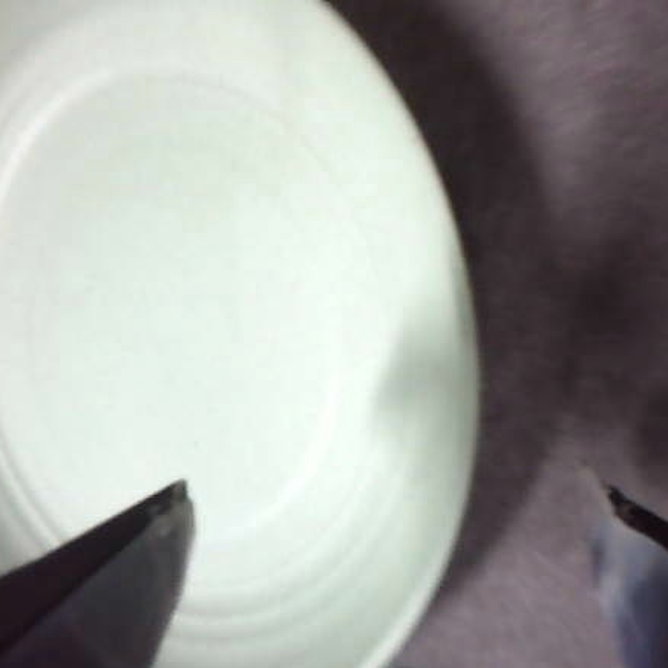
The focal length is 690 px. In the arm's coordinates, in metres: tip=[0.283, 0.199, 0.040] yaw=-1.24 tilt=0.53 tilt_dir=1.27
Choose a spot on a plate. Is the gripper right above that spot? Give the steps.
Plate: at (180, 264)
Where the gripper would land: (416, 484)
Offset right in the image ≈ -0.069 m
Offset up in the image ≈ 0.048 m
Image right, in the arm's axes = (cos(yaw), sin(yaw)) = (cos(-1.24), sin(-1.24)) = (0.325, -0.946)
Image up, in the arm's axes = (-sin(yaw), cos(yaw)) = (0.946, 0.325)
Move = offset right * image right + offset up * image up = -0.069 * (0.325, -0.946) + 0.048 * (0.946, 0.325) = (0.023, 0.081) m
Target = tip + move = (0.283, 0.199) + (0.023, 0.081) = (0.306, 0.280) m
Length of the move = sqrt(0.023^2 + 0.081^2) = 0.084 m
Lined up (within 0.02 m)? 0.084 >= 0.02, so no
